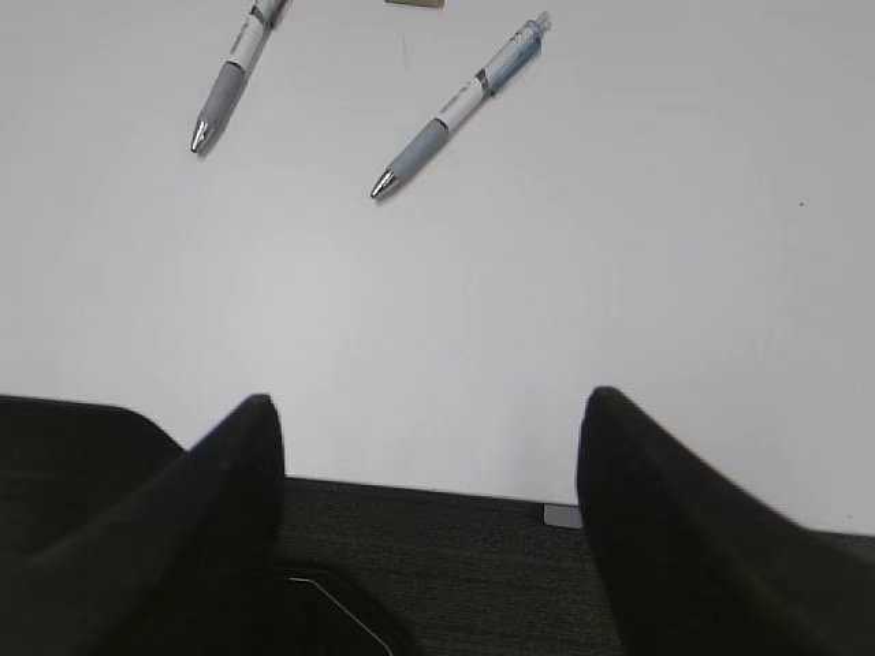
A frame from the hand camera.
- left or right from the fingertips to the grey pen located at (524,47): Right.
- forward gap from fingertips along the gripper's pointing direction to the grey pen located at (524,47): 11.3 in.
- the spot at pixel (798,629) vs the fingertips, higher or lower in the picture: Lower.
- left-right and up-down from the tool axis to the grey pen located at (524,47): Right by 2.2 in, then up by 1.9 in.
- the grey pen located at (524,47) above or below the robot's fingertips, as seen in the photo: Above.
